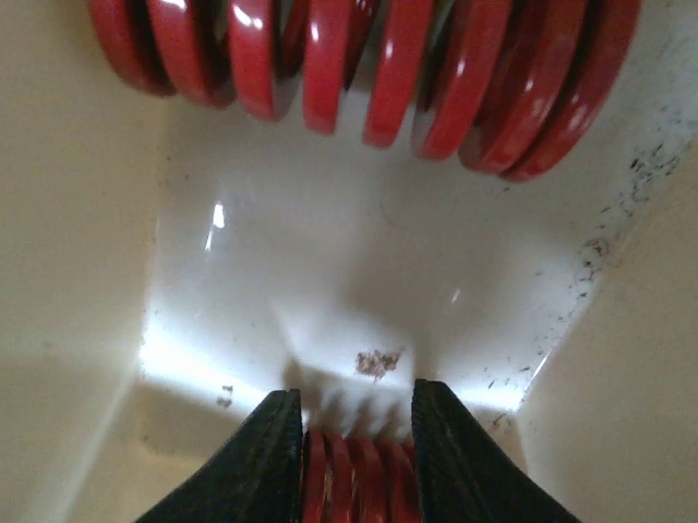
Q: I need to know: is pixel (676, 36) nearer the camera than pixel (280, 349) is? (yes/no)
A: yes
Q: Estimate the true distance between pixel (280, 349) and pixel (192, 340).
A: 0.019 metres
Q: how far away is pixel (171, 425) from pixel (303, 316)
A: 0.047 metres
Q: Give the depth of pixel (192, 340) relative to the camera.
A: 0.093 metres
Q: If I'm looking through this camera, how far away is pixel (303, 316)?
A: 0.091 metres
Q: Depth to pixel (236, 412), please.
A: 0.104 metres
